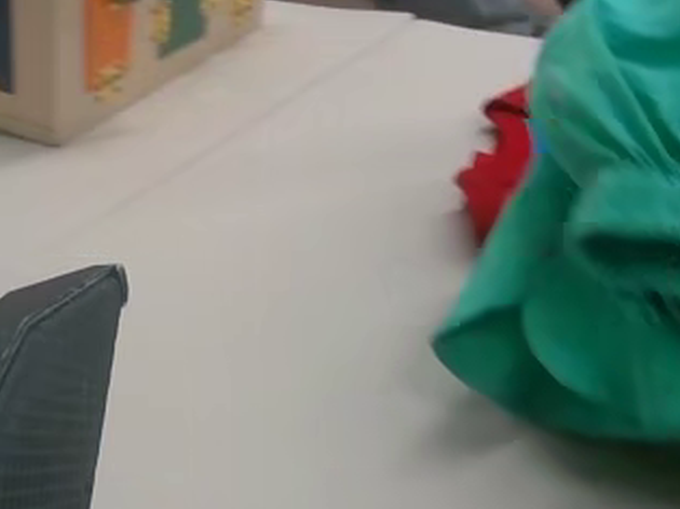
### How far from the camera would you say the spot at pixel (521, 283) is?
268 millimetres

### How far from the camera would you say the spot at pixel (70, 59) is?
467 millimetres

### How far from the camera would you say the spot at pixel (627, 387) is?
247 millimetres

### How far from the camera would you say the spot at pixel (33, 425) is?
71 millimetres

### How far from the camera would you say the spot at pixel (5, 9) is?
457 millimetres

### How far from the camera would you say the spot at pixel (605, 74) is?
249 millimetres

